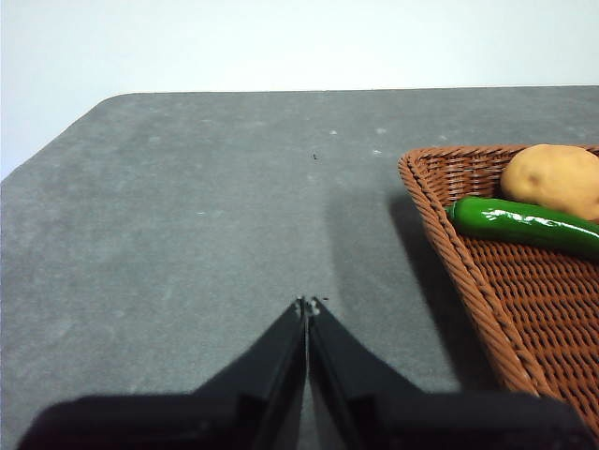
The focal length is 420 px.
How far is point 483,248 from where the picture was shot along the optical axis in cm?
33.5

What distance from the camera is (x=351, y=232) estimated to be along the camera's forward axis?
0.38 m

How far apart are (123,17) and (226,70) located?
174 millimetres

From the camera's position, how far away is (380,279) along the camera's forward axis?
32.5cm

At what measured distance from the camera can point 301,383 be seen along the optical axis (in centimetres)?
11.5

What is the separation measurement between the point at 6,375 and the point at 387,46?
2.268 ft

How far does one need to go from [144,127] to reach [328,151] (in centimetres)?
27.4

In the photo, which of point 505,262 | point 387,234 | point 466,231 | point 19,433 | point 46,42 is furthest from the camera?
point 46,42

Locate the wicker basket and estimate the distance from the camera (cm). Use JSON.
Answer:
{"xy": [468, 273], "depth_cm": 23.1}

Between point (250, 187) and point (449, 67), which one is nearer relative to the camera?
point (250, 187)

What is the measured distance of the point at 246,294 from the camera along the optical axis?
1.023 feet

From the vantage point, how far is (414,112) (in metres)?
0.65

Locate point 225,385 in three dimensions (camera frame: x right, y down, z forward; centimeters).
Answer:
(-1.6, 3.0, 8.1)

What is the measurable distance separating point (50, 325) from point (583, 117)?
70.4 cm

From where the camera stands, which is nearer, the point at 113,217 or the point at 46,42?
the point at 113,217

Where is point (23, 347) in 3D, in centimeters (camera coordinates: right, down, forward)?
(-18.0, 7.8, 27.2)

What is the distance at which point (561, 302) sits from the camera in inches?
11.17

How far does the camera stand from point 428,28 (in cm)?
71.3
